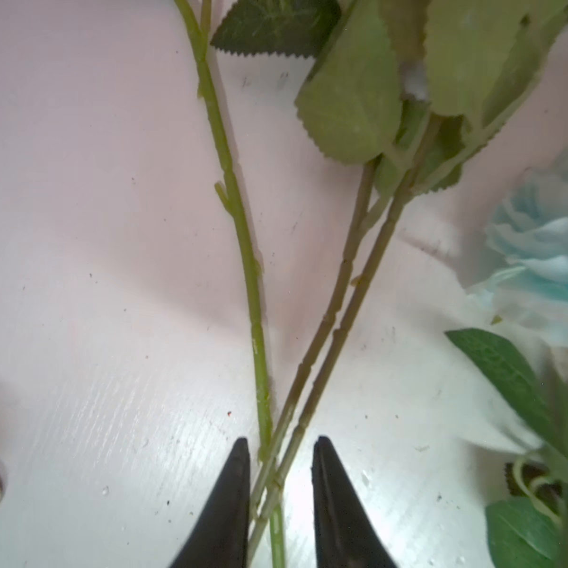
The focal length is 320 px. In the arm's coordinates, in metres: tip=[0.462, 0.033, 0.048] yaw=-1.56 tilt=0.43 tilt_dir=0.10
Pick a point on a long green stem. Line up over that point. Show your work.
Long green stem: pixel (197, 32)
Spot straight below the gripper: (280, 408)
Offset right in the image ≈ -0.030 m
Offset up in the image ≈ 0.134 m
Image right, in the arm's axes = (cos(yaw), sin(yaw)) = (cos(-1.56), sin(-1.56)) = (0.011, -1.000)
Image up, in the arm's axes = (-sin(yaw), cos(yaw)) = (1.000, 0.011)
Move = offset right × image right + offset up × image up = -0.030 × (0.011, -1.000) + 0.134 × (1.000, 0.011) = (0.134, 0.031) m
Target = tip + move = (0.462, 0.033) + (0.134, 0.031) = (0.596, 0.064) m
Length of the move = √(0.134² + 0.031²) = 0.138 m
Lined up already (within 0.02 m)? 0.138 ≥ 0.02, so no
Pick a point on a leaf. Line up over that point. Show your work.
Leaf: pixel (349, 99)
Spot straight below the gripper: (280, 408)
Offset right in the image ≈ 0.020 m
Offset up in the image ≈ 0.095 m
Image right, in the arm's axes = (cos(yaw), sin(yaw)) = (cos(-1.56), sin(-1.56)) = (0.011, -1.000)
Image up, in the arm's axes = (-sin(yaw), cos(yaw)) = (1.000, 0.011)
Move = offset right × image right + offset up × image up = 0.020 × (0.011, -1.000) + 0.095 × (1.000, 0.011) = (0.095, -0.019) m
Target = tip + move = (0.462, 0.033) + (0.095, -0.019) = (0.557, 0.014) m
Length of the move = √(0.095² + (-0.019)²) = 0.097 m
Lined up already (within 0.02 m)? 0.097 ≥ 0.02, so no
